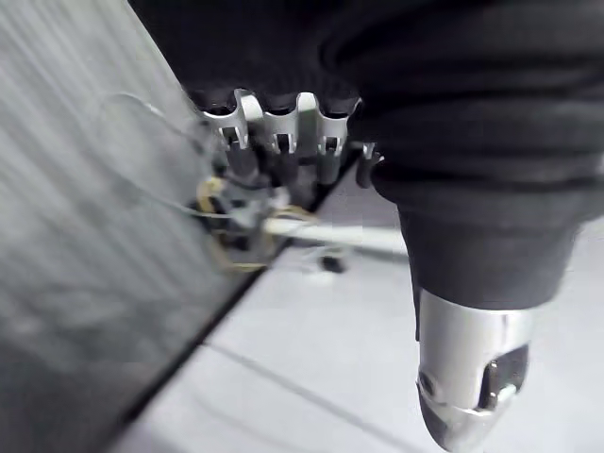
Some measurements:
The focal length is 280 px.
Depth of the spot at pixel (231, 317) from the viewer? Write numbers in words. Eighty-three centimetres.
From the camera's point of view, is the spot at pixel (400, 331) or the spot at pixel (462, 256) farther away? The spot at pixel (400, 331).
How far off is the spot at pixel (509, 373) from the spot at pixel (400, 331)? Write numbers in words. Sixty-two centimetres.
